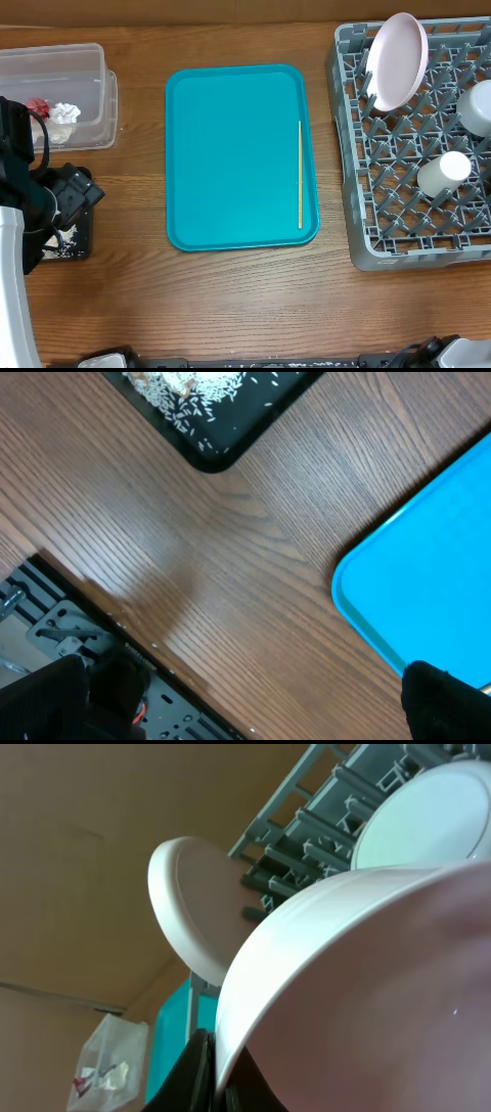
the cardboard wall seen at x=44, y=866 / pixel x=393, y=834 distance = 58.8 centimeters
the cardboard wall seen at x=44, y=866 z-depth = 57.6 centimeters
pixel x=159, y=835 depth (from camera) = 53.0 centimeters
distance camera to pixel x=299, y=791 = 38.7 centimeters
pixel x=89, y=869 depth value = 58.4 centimeters
depth reading for pixel x=393, y=834 = 21.8 centimeters
depth of pixel x=62, y=913 = 68.6 centimeters
